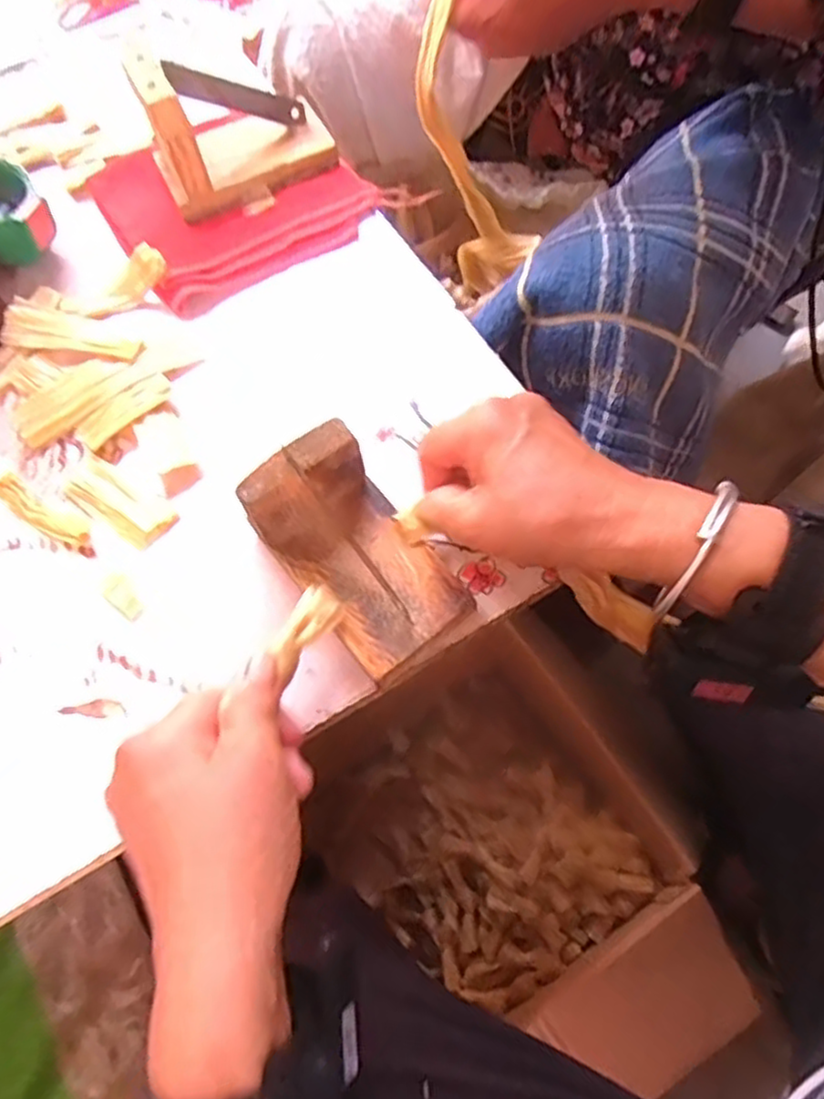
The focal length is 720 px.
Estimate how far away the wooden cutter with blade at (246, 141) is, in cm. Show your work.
Edges: (133, 42), (196, 222)
Real size parallel to the image plane ≈ 11.9 cm
Apparent size = √((196 − 133)² + (222 − 42)²) = 191 px
Distance from the camera = focal length × real size / apparent size = 720 × 11.9 / 191 = 44.9 cm
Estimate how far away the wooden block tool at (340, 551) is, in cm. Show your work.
Edges: (280, 448), (424, 646)
Real size parallel to the image plane ≈ 11.7 cm
Apparent size = √((424 − 280)² + (646 − 448)²) = 245 px
Distance from the camera = focal length × real size / apparent size = 720 × 11.7 / 245 = 34.4 cm
